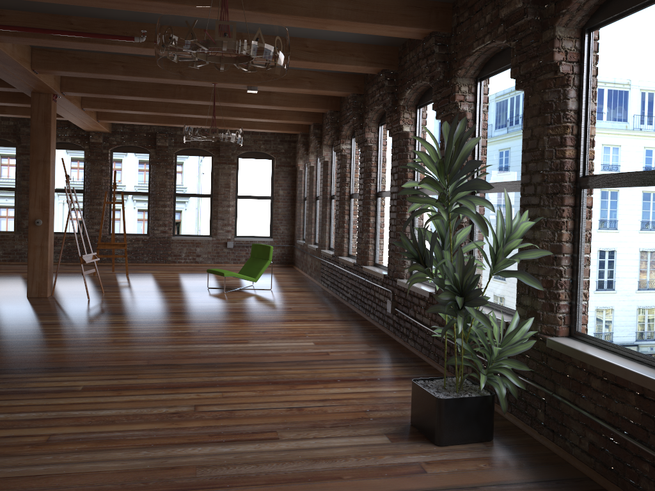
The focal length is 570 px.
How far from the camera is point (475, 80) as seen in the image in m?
5.11

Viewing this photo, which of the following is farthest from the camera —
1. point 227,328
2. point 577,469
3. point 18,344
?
point 227,328

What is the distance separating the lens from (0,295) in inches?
342

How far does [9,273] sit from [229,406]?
9.03m

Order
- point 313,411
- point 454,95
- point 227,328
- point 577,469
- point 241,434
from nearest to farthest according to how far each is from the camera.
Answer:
1. point 577,469
2. point 241,434
3. point 313,411
4. point 454,95
5. point 227,328

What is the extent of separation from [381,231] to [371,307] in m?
1.04

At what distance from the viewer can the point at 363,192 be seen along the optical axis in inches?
319

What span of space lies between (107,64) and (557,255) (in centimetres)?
607

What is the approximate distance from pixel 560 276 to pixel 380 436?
5.15ft

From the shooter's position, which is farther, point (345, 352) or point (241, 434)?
point (345, 352)

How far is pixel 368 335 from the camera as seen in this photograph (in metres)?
6.69

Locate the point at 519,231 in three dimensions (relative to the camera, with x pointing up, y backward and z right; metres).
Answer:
(-0.07, -3.40, 1.15)

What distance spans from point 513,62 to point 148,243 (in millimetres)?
11098

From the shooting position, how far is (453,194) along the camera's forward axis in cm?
352

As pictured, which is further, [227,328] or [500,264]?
[227,328]

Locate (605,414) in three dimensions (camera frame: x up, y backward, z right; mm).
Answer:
(-1082, -3137, 1539)

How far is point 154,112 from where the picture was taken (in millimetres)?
10288

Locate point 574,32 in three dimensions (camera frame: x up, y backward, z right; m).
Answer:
(1.21, -3.66, 1.59)

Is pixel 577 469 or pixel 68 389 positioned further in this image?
pixel 68 389

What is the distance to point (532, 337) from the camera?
385 cm

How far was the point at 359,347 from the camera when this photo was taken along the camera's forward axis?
20.0 feet

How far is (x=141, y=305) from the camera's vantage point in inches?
321

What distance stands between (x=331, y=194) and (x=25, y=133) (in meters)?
7.23
